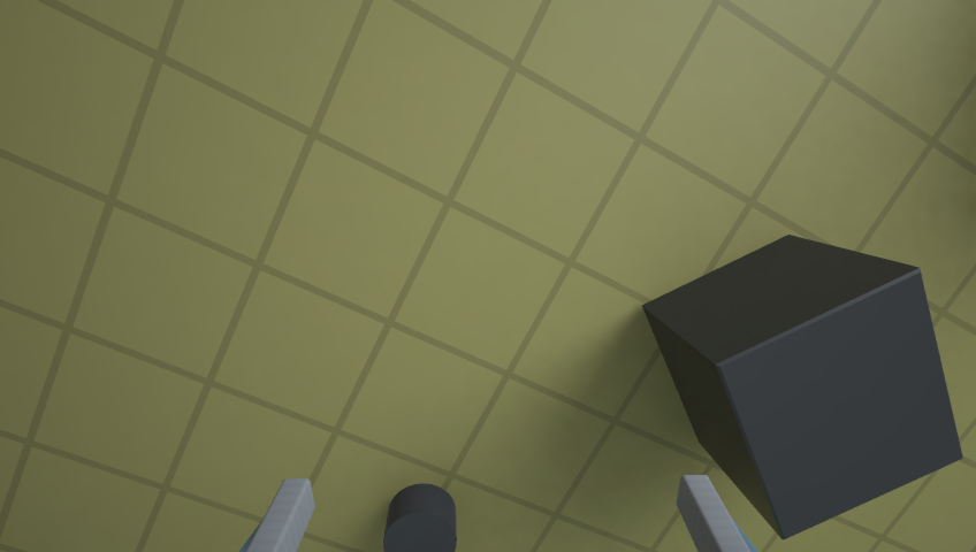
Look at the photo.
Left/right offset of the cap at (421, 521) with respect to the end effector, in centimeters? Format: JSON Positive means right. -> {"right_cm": -3}
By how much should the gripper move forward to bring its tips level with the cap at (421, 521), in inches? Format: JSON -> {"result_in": 2}
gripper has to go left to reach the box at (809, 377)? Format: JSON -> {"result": false}
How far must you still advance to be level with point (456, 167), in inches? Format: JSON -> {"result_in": 3}
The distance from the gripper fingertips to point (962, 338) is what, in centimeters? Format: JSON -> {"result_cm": 22}
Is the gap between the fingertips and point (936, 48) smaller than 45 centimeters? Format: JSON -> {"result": true}
